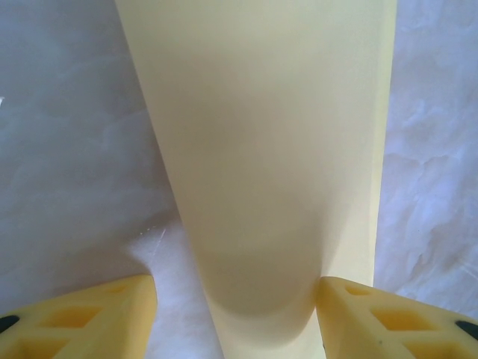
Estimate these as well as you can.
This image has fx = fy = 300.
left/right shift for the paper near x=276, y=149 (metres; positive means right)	0.013
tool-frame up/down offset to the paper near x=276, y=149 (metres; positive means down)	-0.040
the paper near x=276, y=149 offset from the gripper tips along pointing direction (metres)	0.019
